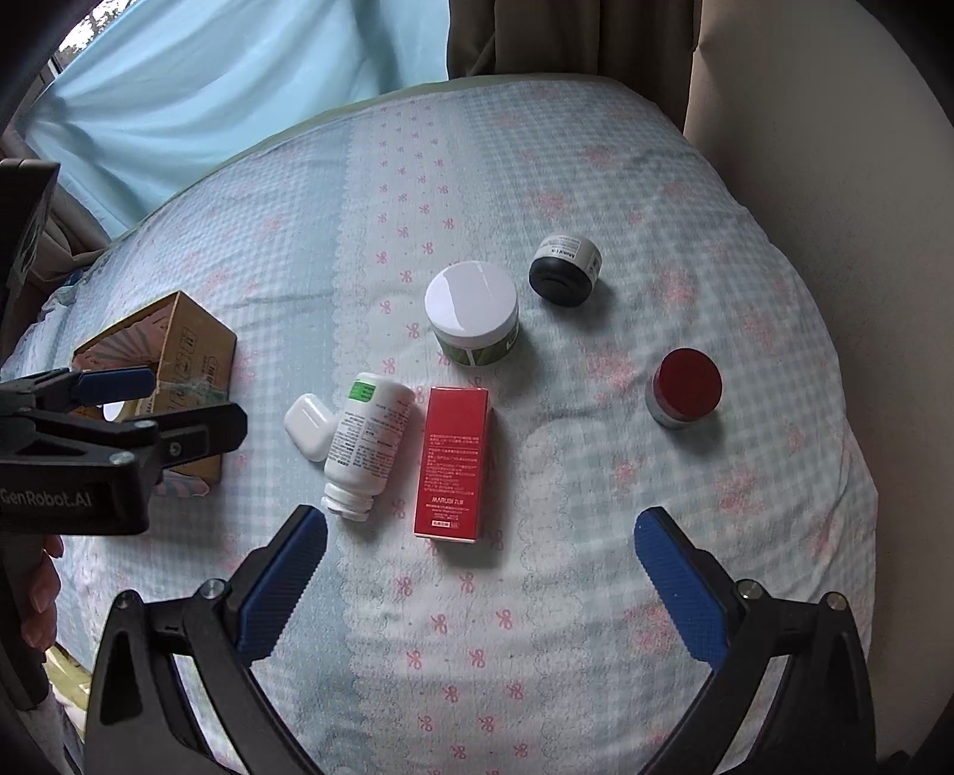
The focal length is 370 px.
> What's the straight distance from the red box seen at (455, 462) over to the red-lidded jar seen at (686, 388)?
16.8 cm
> What's the straight distance from the white pill bottle seen at (365, 443) over to the white earbud case seen at (310, 425)?
7.4 cm
> What's the straight distance from the black-lidded jar seen at (565, 270) over to the white-lidded green jar seen at (473, 312)?
7.9 cm
